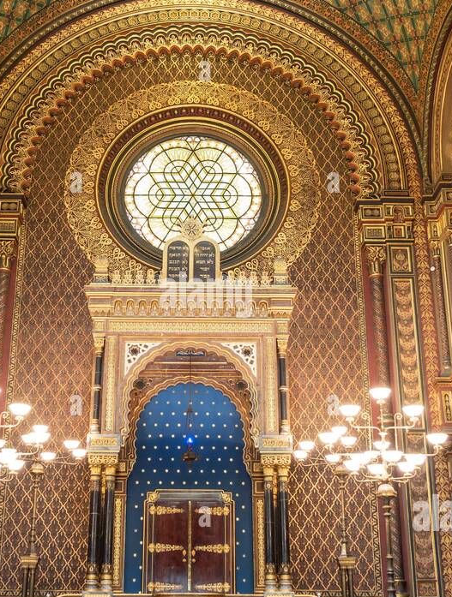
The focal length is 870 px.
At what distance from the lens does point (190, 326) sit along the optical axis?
45.0ft

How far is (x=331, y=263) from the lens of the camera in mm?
15022

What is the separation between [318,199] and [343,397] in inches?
141

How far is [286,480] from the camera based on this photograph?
13176 mm

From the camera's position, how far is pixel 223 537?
13.4 metres

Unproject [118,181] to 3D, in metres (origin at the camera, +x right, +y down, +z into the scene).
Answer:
(-1.90, -2.07, 15.39)

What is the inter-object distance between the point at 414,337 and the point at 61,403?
5931 millimetres

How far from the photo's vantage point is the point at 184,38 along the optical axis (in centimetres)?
1594

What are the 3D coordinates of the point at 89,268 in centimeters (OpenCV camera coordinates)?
(-234, -51, 1486)

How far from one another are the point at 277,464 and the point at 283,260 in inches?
134

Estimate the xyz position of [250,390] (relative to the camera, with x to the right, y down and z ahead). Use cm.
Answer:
(39, 145, 1358)

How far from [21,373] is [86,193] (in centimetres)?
342

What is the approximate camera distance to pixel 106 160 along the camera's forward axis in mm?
15432

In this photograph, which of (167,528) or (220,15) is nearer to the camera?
(167,528)

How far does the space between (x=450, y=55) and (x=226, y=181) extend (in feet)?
14.1

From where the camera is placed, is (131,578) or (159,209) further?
(159,209)

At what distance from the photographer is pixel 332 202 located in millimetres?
15405

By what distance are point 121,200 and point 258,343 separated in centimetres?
372

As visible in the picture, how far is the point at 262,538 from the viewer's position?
13246mm

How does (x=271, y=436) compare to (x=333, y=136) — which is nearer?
(x=271, y=436)

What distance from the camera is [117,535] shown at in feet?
42.8
